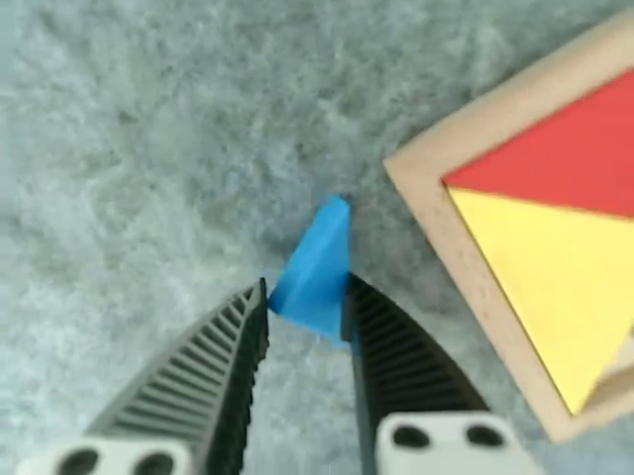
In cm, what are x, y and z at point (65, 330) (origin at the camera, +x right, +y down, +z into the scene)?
(-7.0, 2.8, 13.2)

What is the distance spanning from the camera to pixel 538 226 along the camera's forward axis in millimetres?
112

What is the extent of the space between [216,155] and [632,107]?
0.095m

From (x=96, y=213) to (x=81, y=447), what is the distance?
0.064 m

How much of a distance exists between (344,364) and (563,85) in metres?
0.094

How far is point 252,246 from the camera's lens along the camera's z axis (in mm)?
123

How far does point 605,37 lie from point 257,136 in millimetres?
79

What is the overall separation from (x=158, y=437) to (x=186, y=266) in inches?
2.20

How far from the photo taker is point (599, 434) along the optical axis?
0.159m

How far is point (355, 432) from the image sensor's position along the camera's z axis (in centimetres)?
15.3

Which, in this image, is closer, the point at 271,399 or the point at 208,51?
the point at 208,51

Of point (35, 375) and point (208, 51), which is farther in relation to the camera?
point (35, 375)

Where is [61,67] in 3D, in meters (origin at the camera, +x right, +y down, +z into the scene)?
(-0.056, -0.037, 0.102)

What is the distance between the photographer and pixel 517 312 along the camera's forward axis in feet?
0.405

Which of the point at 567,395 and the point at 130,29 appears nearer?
the point at 130,29

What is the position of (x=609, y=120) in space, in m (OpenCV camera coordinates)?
(0.067, -0.025, 0.100)

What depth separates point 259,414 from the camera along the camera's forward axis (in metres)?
0.148

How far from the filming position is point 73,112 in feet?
0.349

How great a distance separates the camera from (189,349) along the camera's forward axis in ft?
0.310

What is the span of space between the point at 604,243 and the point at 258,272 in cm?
9.0

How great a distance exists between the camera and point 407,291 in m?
0.131
